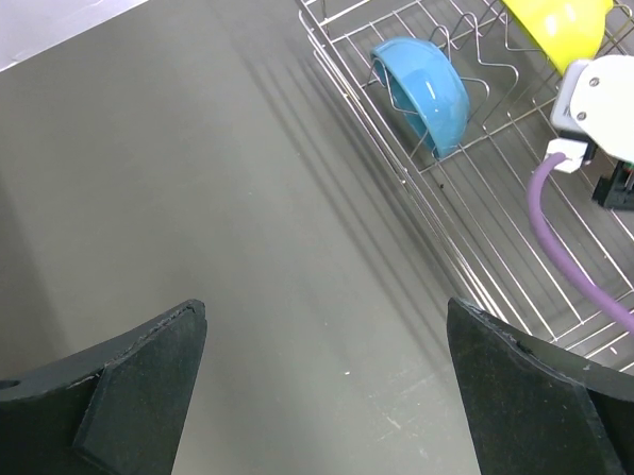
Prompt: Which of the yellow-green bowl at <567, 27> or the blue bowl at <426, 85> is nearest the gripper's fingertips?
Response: blue bowl

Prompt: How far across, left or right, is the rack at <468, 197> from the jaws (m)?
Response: right 0.145

